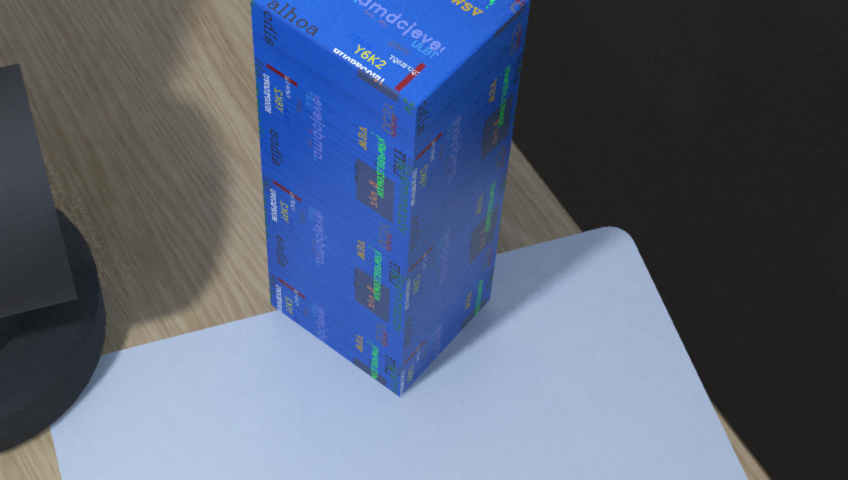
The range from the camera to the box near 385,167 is 63 cm.
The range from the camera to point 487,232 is 73 cm.
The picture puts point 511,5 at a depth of 61 cm.
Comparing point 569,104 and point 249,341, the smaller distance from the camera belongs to point 249,341.
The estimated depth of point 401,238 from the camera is 66 cm.
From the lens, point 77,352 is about 73 cm away.
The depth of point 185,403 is 75 cm.
